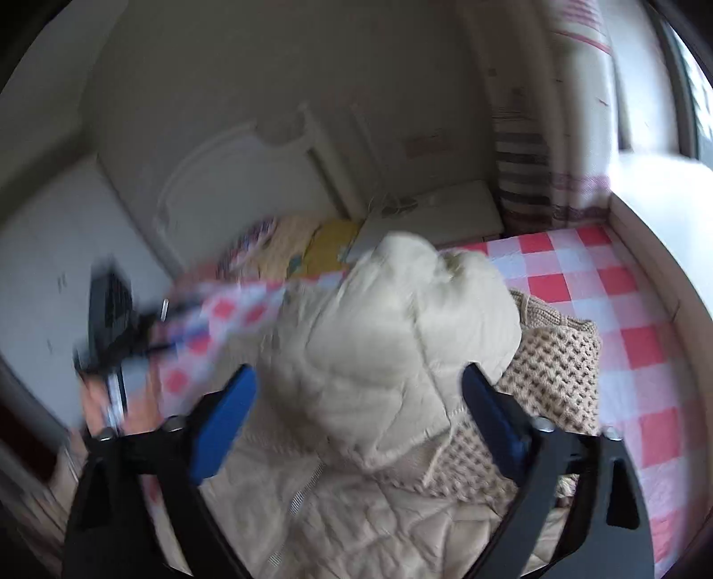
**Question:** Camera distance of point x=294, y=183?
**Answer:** From the lens, point x=294, y=183 is about 47.1 inches away.

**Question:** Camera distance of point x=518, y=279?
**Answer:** From the lens, point x=518, y=279 is about 13.7 inches away.

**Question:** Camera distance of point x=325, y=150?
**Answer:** From the lens, point x=325, y=150 is about 40.8 inches away.

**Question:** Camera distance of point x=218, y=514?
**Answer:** From the lens, point x=218, y=514 is about 10.0 inches away.

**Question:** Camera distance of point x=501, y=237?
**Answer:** From the lens, point x=501, y=237 is about 28.9 inches away.

